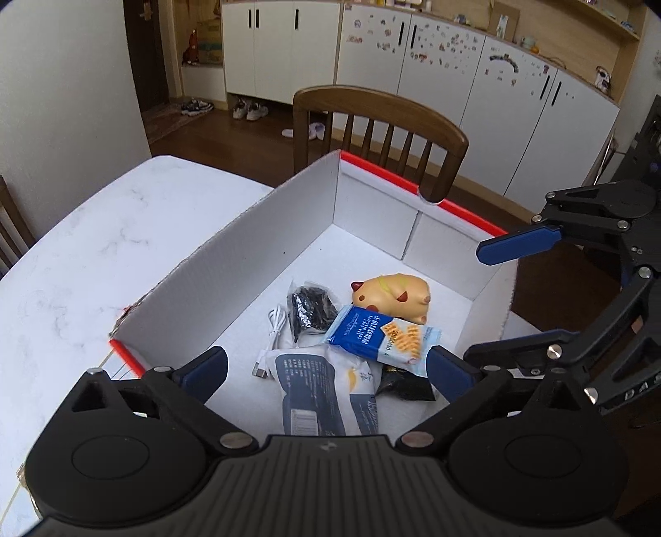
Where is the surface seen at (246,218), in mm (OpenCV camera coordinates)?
(-66, -45, 241)

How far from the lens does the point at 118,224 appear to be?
0.372m

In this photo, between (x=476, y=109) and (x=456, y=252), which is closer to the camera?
(x=456, y=252)

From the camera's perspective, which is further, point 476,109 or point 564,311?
point 476,109

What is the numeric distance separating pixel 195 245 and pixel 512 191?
6.035 feet

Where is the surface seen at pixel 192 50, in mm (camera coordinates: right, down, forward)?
(-1165, -1932, 1948)

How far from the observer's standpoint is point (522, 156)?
4.601ft

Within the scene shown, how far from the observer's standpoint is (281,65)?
68.77 inches

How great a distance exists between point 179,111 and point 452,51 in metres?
2.255

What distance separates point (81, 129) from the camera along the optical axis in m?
0.731

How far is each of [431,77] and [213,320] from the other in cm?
172.3

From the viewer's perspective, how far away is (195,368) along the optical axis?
0.109m

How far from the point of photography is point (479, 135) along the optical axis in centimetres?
147.0

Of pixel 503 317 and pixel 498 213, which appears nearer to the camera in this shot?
pixel 503 317

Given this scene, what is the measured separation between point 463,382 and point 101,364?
12.95 inches

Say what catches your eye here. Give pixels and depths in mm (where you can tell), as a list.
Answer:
- white USB cable (273, 331)
- blue cracker packet (372, 335): 257 mm
- black packet (405, 384): 241 mm
- white cardboard box (289, 231): 310 mm
- yellow toy animal (397, 298): 280 mm

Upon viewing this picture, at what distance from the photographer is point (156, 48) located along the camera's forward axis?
6.274 ft

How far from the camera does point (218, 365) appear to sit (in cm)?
12.6
